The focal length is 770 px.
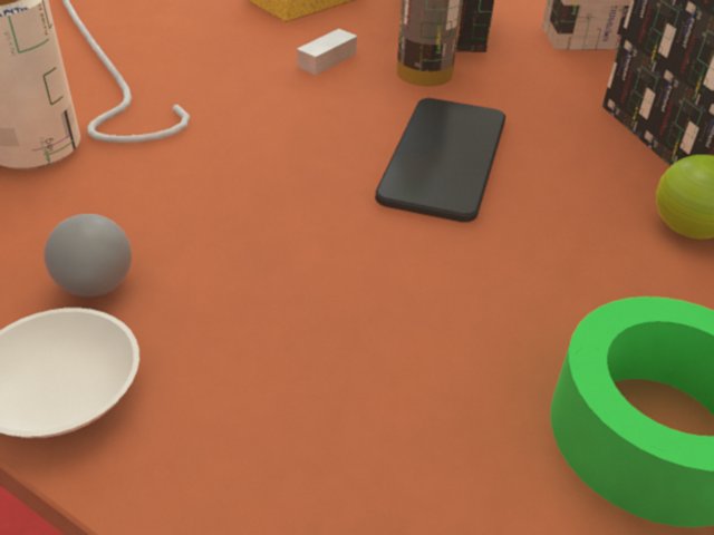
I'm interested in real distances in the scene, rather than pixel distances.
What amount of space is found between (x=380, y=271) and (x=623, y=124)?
29.2 centimetres

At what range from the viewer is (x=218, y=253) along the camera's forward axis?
0.52m

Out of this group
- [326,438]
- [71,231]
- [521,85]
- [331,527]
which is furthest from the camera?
[521,85]

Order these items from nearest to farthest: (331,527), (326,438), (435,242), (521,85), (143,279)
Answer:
(331,527) → (326,438) → (143,279) → (435,242) → (521,85)

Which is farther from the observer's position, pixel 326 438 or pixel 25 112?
pixel 25 112

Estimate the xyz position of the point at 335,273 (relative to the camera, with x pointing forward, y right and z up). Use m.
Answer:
(0.511, -0.014, -0.004)

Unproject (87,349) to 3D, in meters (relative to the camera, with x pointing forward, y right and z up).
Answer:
(0.446, -0.156, -0.048)

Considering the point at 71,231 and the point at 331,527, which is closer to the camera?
the point at 331,527

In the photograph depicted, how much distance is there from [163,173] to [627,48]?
39.4cm

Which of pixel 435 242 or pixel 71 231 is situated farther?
pixel 435 242

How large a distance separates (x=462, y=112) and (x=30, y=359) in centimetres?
40.0

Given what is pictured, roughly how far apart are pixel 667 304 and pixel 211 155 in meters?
0.36

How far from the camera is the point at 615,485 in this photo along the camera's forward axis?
37.9 cm

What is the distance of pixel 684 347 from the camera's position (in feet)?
1.40

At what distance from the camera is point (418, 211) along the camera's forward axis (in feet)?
1.83

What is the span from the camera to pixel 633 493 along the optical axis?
0.37 m

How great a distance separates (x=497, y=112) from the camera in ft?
2.17

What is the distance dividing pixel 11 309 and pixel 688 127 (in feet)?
1.65

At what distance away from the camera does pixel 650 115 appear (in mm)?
630

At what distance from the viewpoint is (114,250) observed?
18.19 inches

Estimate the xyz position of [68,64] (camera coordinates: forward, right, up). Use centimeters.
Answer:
(71.8, -26.9, 19.0)

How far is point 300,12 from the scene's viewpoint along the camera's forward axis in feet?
2.65

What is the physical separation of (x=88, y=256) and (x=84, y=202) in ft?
0.40
